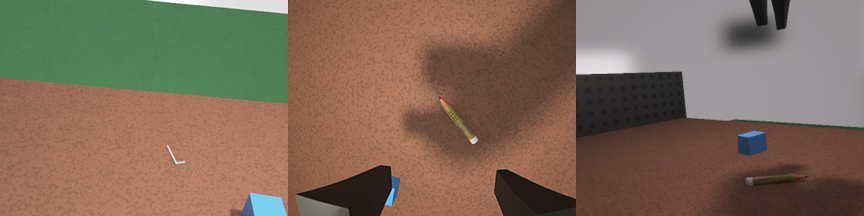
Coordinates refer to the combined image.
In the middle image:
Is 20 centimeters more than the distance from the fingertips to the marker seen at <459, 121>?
No.
